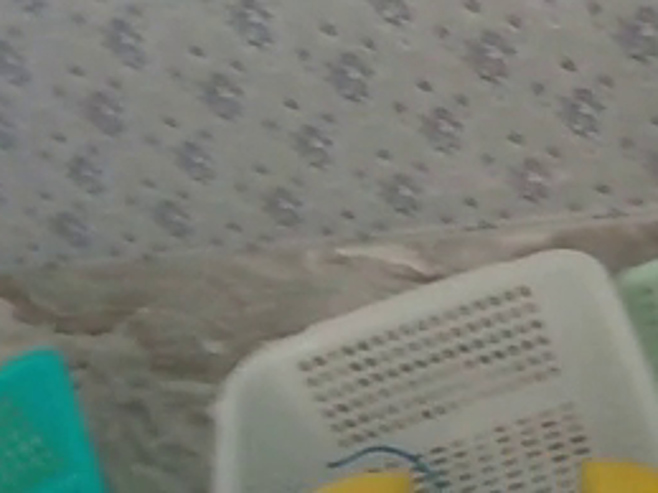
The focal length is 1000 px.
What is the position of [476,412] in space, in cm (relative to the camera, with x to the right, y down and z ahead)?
(10.5, 11.7, 70.9)

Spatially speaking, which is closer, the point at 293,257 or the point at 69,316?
the point at 293,257

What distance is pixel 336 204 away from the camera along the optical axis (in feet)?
2.931

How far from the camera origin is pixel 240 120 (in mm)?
847

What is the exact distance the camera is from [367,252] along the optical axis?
0.884 metres

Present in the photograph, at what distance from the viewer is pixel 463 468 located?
0.682 metres

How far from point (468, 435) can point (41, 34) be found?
0.468 m

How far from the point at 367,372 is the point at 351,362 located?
0.047 ft

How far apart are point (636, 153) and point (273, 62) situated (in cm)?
29.8

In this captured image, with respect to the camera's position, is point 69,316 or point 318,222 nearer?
point 318,222

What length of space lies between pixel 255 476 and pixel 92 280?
1.357 feet

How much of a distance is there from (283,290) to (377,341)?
0.209 metres

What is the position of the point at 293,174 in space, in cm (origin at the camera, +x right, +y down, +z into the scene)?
(-2.9, -6.4, 88.0)

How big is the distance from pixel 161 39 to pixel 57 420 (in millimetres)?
301

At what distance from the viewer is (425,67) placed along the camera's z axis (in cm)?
75.5

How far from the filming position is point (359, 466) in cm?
71.8

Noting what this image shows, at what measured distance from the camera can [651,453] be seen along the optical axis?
0.539 meters

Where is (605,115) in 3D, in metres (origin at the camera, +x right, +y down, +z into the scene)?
(0.214, -0.101, 0.744)

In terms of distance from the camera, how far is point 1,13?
829 mm

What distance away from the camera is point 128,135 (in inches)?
35.33
